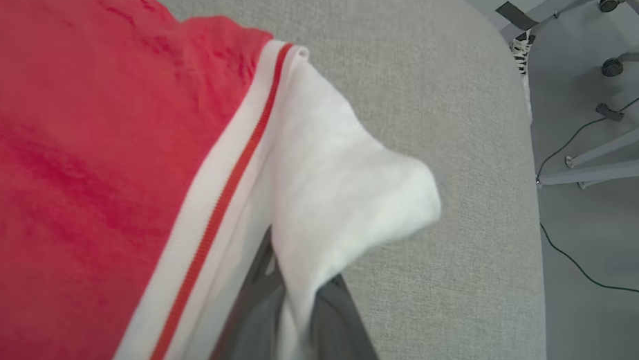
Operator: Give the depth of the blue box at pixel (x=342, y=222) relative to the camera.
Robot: Can't see any blue box.
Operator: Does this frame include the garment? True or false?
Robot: True.
